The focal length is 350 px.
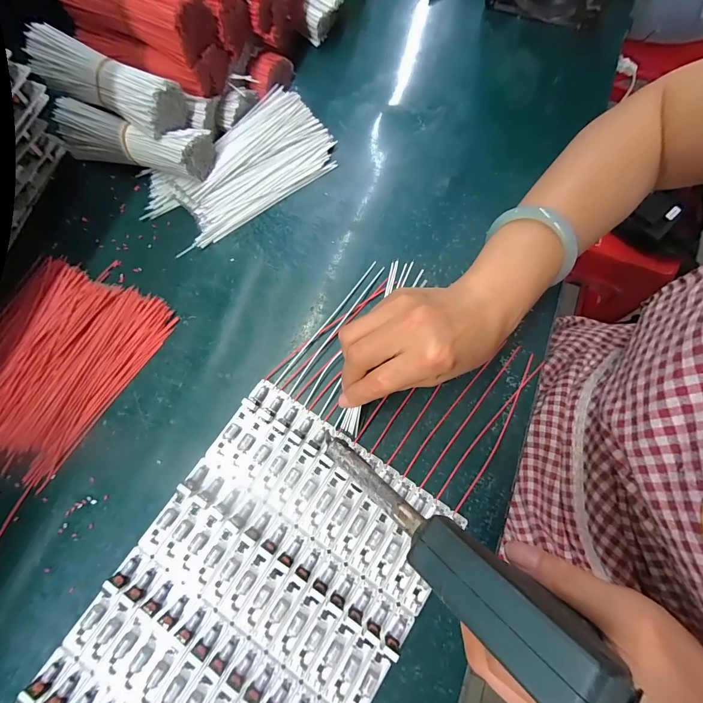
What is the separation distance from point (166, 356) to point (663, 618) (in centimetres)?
35.2

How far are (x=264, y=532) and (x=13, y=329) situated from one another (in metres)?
0.262

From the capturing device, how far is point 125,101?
11.64 inches

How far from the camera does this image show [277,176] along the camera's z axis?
336mm

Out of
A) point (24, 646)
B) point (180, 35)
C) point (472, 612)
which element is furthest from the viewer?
point (180, 35)

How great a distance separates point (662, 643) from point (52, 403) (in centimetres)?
40.5

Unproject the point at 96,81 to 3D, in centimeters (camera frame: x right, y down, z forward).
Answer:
(-21.8, -23.1, 29.9)

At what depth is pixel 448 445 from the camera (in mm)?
274

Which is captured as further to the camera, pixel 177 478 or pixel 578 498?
pixel 578 498

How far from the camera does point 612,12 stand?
36.8 cm

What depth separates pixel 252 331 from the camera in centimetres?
30.2

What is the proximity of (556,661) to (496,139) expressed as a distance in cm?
39.7

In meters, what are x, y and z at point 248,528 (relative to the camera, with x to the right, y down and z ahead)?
(-0.075, 0.129, 0.254)

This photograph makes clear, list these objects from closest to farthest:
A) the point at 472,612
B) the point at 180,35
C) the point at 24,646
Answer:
the point at 472,612 < the point at 24,646 < the point at 180,35

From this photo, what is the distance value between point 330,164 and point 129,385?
0.273 m

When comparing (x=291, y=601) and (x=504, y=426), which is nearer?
(x=291, y=601)

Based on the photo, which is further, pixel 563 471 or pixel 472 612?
pixel 563 471

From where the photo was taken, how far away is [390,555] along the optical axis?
25.3 cm

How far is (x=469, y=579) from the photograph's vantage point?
150 mm

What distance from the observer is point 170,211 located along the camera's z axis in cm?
33.3

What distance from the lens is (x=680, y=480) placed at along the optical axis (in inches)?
7.48

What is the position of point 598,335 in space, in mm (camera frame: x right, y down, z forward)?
(278, -18, 394)

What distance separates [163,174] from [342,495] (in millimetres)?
337
